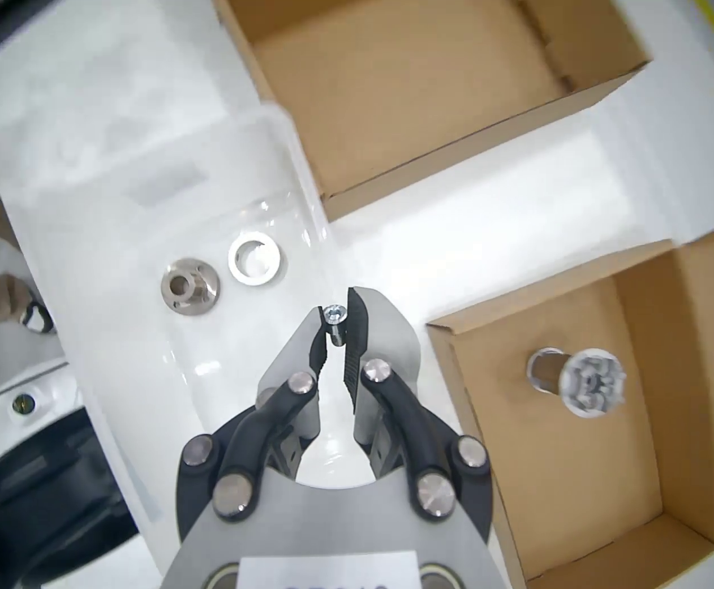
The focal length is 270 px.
The screw near (335, 322) lies at a distance from the spot at (72, 56) of about 16.9 inches.
The spot at (459, 401) sits 9.5 inches from the camera.
The screw near (335, 322) appears at a camera distance of 4.5 inches.
From the lens, the spot at (495, 258) is about 10.9 inches away.
